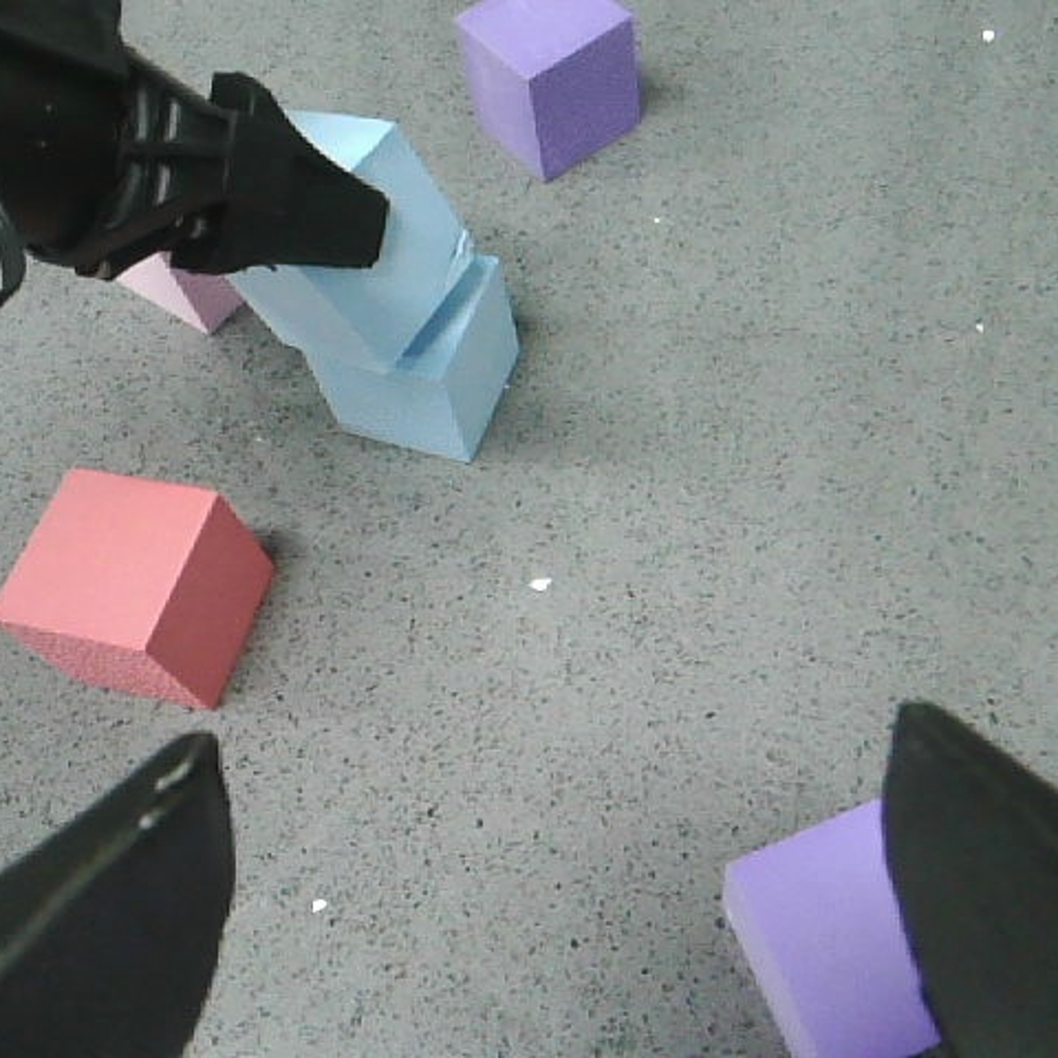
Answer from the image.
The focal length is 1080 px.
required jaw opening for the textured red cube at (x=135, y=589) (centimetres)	8.1
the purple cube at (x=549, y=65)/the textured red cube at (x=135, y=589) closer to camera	textured red cube
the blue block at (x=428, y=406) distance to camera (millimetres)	418
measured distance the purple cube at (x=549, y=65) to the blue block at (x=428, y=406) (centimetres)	17.1
